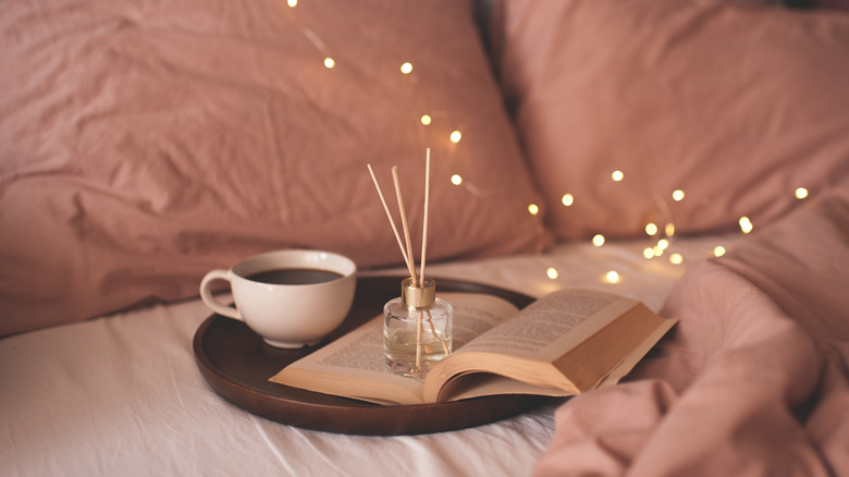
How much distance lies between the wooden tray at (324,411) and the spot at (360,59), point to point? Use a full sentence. A string stretched from the wooden tray at (324,411) to the spot at (360,59) would measure 44.7 centimeters.
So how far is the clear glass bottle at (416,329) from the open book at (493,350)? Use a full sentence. The distance of the clear glass bottle at (416,329) from the open book at (493,350) is about 8.5 centimeters.
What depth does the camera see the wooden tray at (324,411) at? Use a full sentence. From the lens, the wooden tray at (324,411) is about 61.0 centimeters away.
